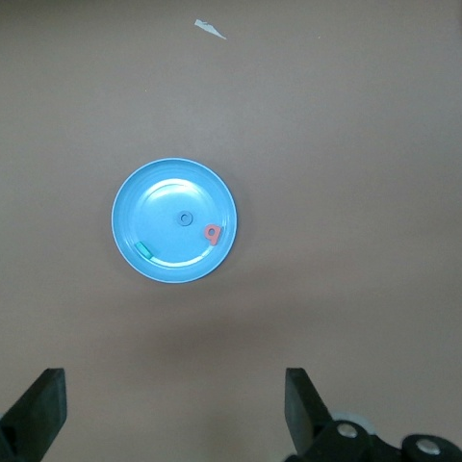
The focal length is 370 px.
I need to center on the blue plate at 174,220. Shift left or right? Left
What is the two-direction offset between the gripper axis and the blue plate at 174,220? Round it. Left by 3 cm, up by 5 cm
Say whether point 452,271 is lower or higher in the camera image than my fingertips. Higher
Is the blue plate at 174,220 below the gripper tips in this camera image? No
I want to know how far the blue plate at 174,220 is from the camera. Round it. 60 cm
